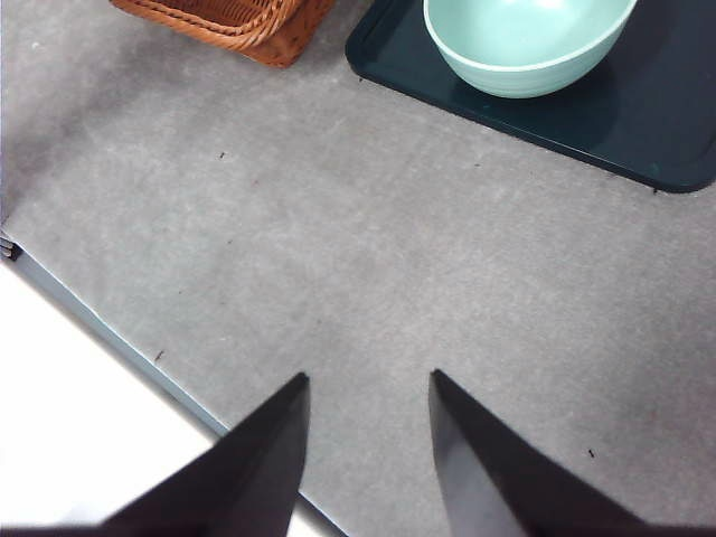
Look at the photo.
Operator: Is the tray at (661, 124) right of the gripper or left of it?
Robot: right
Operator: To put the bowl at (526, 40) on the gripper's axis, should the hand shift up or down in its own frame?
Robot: up
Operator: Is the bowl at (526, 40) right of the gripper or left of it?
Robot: right
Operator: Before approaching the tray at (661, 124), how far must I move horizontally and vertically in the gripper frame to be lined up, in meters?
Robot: right by 0.172 meters and up by 0.043 meters
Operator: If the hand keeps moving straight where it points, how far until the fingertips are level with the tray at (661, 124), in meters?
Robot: 0.202 meters
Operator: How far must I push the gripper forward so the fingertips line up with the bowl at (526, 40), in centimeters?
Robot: 27.1 centimeters
